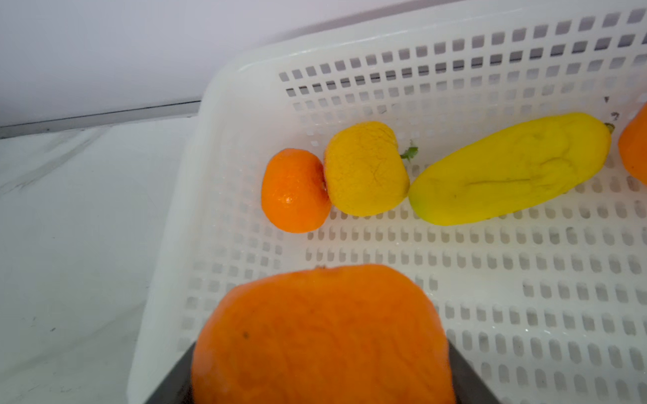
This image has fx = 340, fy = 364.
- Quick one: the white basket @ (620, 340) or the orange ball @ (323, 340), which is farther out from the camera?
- The white basket.
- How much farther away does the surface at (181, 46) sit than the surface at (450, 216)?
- 104 mm.
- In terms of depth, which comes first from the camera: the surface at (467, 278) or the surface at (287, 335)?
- The surface at (287, 335).
